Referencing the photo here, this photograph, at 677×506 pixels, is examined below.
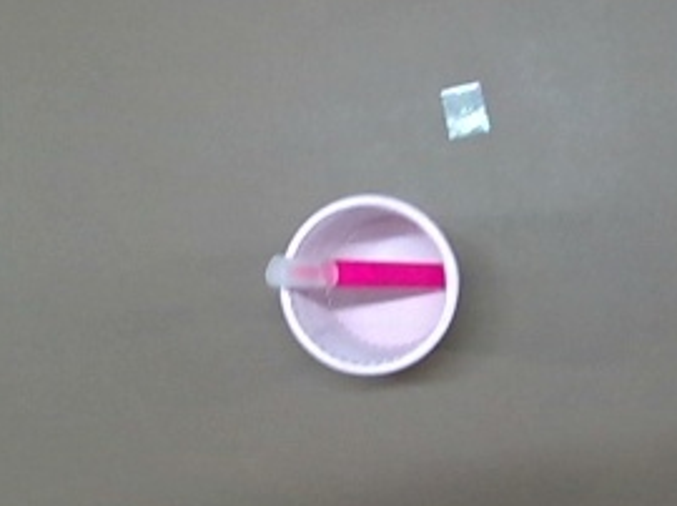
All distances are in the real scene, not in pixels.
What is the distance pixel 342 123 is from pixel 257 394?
171mm

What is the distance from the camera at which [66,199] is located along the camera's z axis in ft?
2.018

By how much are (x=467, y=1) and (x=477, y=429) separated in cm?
25.5

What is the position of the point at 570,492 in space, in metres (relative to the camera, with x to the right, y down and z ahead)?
(0.138, 0.142, 0.565)

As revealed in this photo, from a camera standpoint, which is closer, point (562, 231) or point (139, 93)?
point (562, 231)

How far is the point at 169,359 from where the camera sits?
605 mm

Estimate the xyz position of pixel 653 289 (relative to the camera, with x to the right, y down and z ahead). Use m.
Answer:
(0.186, 0.021, 0.557)

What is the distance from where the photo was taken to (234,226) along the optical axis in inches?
23.54

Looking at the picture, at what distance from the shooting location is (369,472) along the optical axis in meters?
0.584

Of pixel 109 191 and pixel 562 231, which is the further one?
pixel 109 191

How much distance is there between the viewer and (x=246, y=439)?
23.49 inches

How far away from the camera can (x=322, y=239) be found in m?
0.522

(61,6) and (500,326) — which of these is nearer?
(500,326)

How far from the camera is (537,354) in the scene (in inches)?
22.36

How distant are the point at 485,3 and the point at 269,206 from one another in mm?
177

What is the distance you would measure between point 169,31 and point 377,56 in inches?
5.07

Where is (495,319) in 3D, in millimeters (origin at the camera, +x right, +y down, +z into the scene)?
(94, 40, 572)

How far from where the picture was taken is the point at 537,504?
56.8 cm

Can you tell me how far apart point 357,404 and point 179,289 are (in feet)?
0.424

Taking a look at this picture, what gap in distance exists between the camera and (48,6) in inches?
24.29

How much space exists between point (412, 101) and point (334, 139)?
5.2 cm
